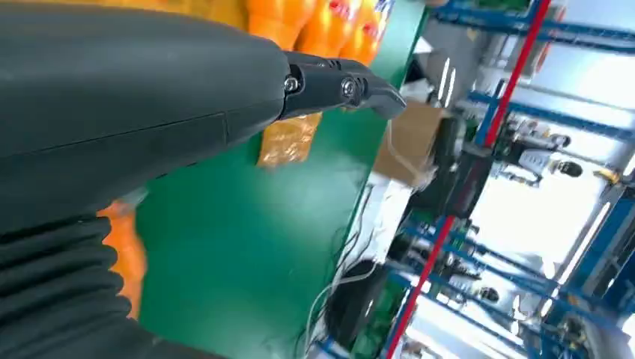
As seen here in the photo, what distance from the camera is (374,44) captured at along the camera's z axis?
456 mm

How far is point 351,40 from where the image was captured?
415mm

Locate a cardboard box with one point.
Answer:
(409, 146)

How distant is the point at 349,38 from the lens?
40.8 centimetres

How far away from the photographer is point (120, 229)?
243mm

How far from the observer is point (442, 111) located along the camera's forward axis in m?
0.764

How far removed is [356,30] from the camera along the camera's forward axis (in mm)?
413

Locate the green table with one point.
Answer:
[247, 224]
